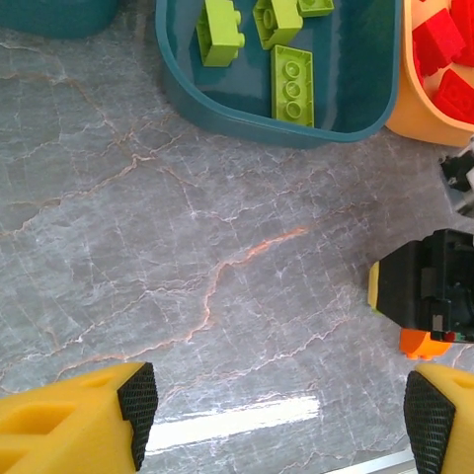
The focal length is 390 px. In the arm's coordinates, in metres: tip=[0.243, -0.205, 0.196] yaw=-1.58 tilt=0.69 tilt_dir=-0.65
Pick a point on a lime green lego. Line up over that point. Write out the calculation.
Lime green lego: pixel (219, 39)
Where the gripper would land: (162, 311)
Error right in the image: about 0.029 m
Error up in the image: about 0.178 m
Image right, in the arm's axes = (cos(yaw), sin(yaw)) = (cos(-1.58), sin(-1.58)) = (-0.009, -1.000)
Image up, in the arm's axes = (-sin(yaw), cos(yaw)) = (1.000, -0.009)
Move = error right * image right + error up * image up = 0.029 * (-0.009, -1.000) + 0.178 * (1.000, -0.009) = (0.178, -0.031) m
New position = tip + move = (0.243, -0.205) + (0.178, -0.031) = (0.421, -0.236) m
Length of the move = sqrt(0.178^2 + (-0.031)^2) = 0.181 m
Lined up before the move (within 0.02 m)? 0.181 >= 0.02, so no
